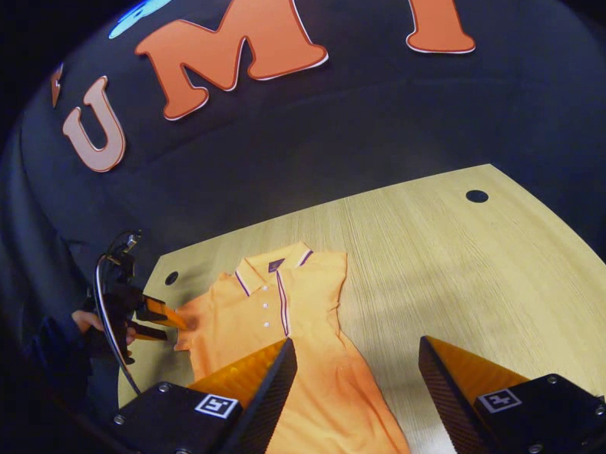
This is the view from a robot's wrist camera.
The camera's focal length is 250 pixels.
(1) Measured from the camera, is the shirt at (309, 365) farther than the dark booth wall at (356, 126)?
Solution: Nope.
(2) Find the distance between the spot at (246, 172) and the camera. Answer in centimetres.
Solution: 56.0 cm.
(3) Which is nearer to us in this shot, the spot at (312, 215) or the spot at (430, 274)?
Solution: The spot at (430, 274).
(4) ok so the spot at (164, 355) and the spot at (223, 218), which one is further away from the camera in this shot
Solution: The spot at (223, 218).
(5) What distance separates the spot at (231, 373) from the camera? Answer in centimetres.
Solution: 10.0 cm.
(6) How far away does the spot at (153, 207) sit from the point where this was shot? Answer in centimetres.
Solution: 62.4 cm.
(7) What distance separates the shirt at (309, 365) from the spot at (231, 373)? Answer in centimetres.
Solution: 22.9 cm.
(8) how far between the dark booth wall at (356, 126) and the spot at (153, 207)
Answer in centimetres.
Solution: 59.0 cm.
